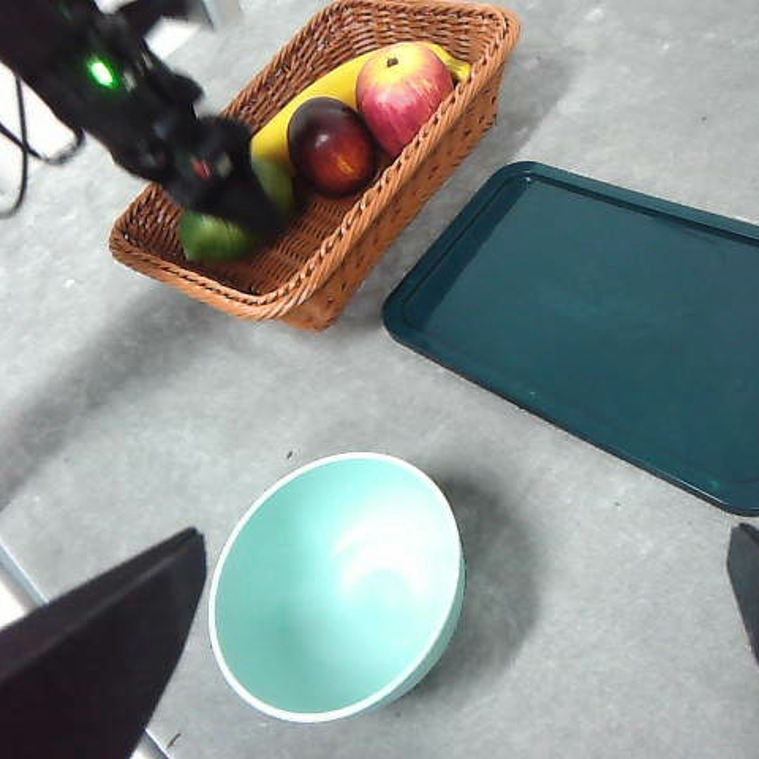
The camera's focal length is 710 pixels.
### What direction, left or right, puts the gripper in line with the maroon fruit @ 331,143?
left

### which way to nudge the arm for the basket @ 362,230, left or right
left

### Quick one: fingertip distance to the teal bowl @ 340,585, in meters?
about 0.270 m

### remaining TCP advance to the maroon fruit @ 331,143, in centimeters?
about 41.2 cm

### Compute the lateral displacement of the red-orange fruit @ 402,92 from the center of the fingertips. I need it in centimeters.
left 4.3 cm

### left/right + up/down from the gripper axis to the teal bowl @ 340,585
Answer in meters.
left 0.066 m / down 0.164 m

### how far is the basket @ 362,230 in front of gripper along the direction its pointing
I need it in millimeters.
about 336 mm

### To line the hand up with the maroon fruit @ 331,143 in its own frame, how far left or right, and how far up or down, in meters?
left 0.093 m / up 0.045 m

